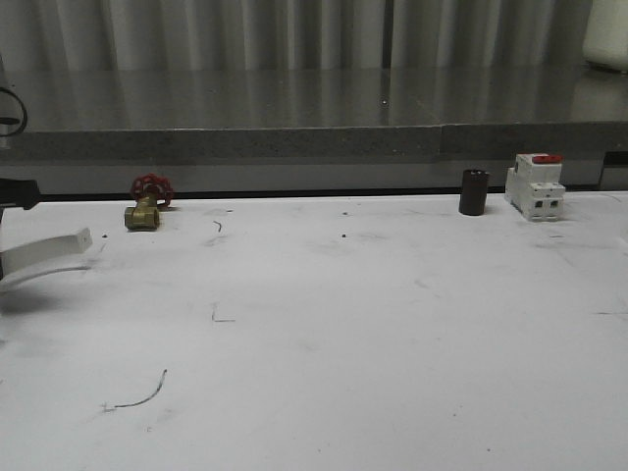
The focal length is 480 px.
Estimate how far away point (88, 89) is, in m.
1.242
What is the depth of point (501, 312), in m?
0.410
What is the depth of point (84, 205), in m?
0.646
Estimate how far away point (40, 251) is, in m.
0.463
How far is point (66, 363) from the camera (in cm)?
35.6
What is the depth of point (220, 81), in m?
1.259
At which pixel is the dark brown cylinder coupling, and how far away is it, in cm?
(475, 182), 57.4 cm
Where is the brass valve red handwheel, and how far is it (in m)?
(150, 191), 0.598 m
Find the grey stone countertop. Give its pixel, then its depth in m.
(198, 114), 1.255 m
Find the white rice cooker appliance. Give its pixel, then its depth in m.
(604, 38), 1.018 m
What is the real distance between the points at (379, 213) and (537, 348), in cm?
28.0
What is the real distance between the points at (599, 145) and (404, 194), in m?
0.256
